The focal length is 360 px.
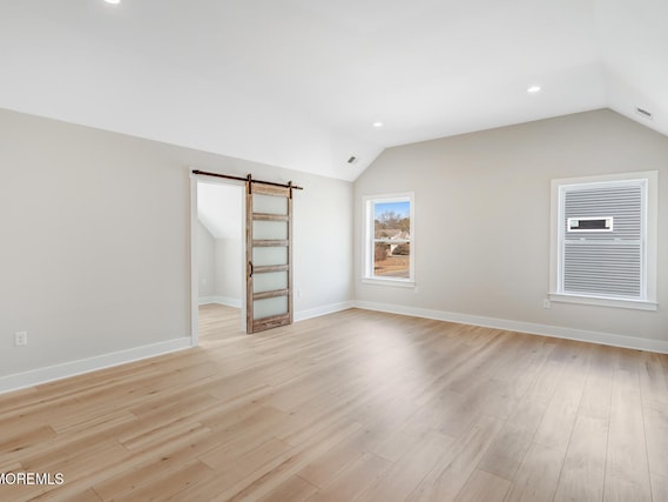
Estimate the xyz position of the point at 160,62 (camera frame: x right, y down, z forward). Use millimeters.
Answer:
(-1610, -1737, 3287)

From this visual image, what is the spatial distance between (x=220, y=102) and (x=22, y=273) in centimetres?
256

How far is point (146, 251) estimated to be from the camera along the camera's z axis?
4003 millimetres

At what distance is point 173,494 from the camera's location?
185 centimetres

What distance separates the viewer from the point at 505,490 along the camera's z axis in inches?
77.1

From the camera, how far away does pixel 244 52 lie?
3.17 m

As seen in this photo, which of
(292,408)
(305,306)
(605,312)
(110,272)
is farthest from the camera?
(305,306)

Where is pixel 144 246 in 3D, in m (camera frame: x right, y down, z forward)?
(-2.13, -0.05, 3.99)

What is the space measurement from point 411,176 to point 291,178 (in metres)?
2.10

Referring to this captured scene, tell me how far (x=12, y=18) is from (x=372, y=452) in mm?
3845

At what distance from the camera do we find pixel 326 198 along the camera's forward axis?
652cm

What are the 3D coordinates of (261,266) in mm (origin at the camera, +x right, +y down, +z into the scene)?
(-1087, 225, 5337)

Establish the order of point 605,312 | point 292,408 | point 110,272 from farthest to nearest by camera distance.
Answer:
1. point 605,312
2. point 110,272
3. point 292,408

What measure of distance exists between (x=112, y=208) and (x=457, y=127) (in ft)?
15.5

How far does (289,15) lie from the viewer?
8.74 feet

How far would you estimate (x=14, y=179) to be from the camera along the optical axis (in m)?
3.09

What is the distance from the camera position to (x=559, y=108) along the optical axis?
15.4 ft

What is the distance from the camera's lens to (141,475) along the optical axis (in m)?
2.00

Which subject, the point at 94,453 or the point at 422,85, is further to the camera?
the point at 422,85

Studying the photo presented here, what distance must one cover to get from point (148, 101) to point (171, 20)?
3.84 feet

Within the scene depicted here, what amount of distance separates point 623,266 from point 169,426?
17.9 feet

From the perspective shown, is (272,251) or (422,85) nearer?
(422,85)

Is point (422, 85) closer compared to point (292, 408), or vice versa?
point (292, 408)
